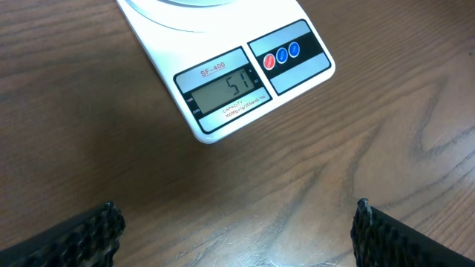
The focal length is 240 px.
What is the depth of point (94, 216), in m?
0.080
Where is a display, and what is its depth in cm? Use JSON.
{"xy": [234, 84], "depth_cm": 20.4}
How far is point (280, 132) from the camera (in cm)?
21.7
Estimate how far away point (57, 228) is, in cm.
6.8
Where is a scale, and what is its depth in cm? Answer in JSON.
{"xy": [238, 53], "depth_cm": 21.0}
